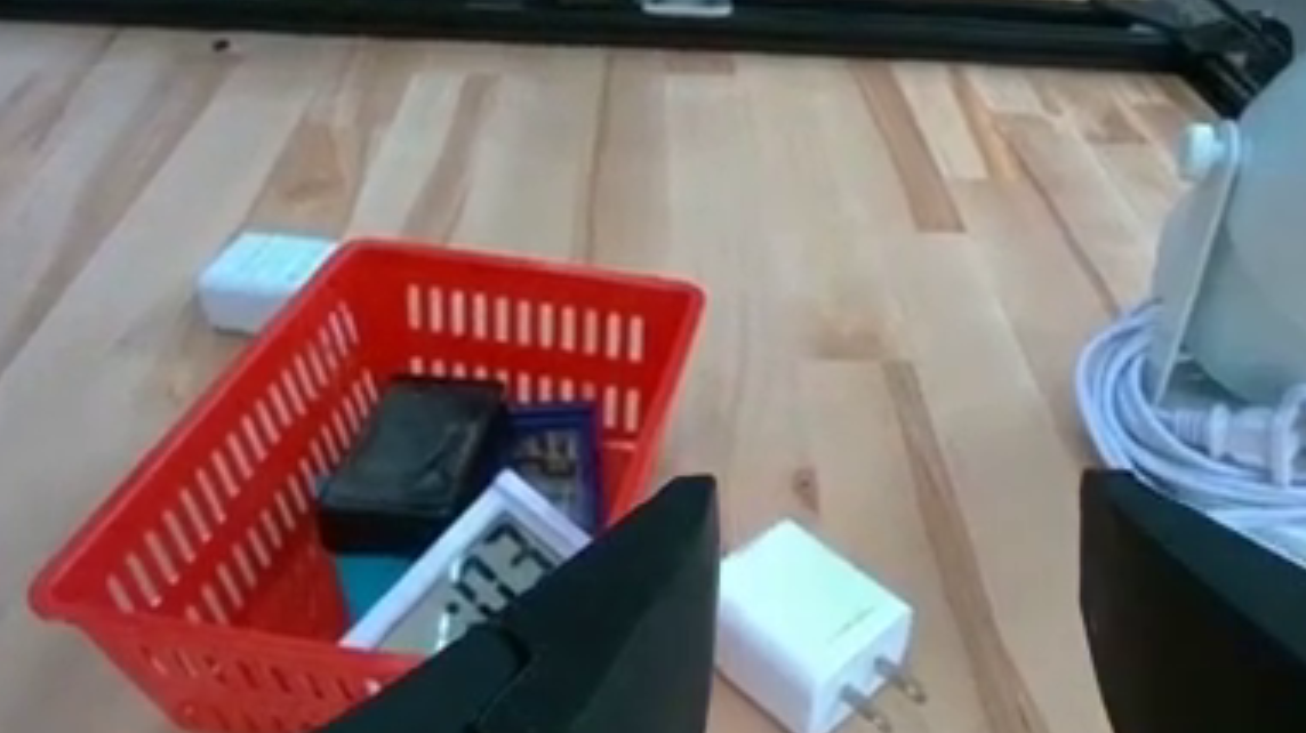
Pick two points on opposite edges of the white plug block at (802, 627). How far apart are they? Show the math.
True size ≈ 4.2 cm
Edge pixels: (746, 694), (854, 566)
Size in pixels = √((854 - 746)² + (694 - 566)²) = 167 px
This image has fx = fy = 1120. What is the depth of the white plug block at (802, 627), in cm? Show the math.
Distance = focal length × true size / size in pixels = 1120 × 4.2 / 167 = 28.2 cm
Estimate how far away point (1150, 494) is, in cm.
9.9
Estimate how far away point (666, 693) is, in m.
0.083
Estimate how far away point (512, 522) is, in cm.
28.4
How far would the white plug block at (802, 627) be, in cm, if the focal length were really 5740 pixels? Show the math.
Distance = focal length × true size / size in pixels = 5740 × 4.2 / 167 = 144.4 cm
